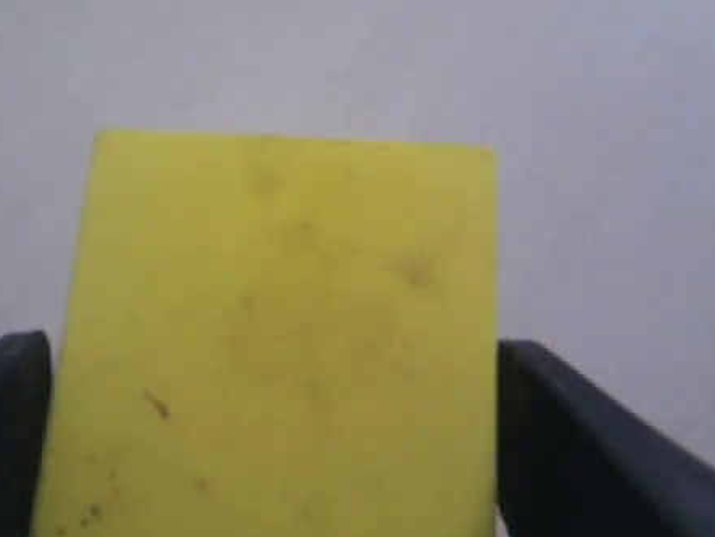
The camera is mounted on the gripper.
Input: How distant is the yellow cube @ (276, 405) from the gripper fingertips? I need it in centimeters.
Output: 2.1 cm
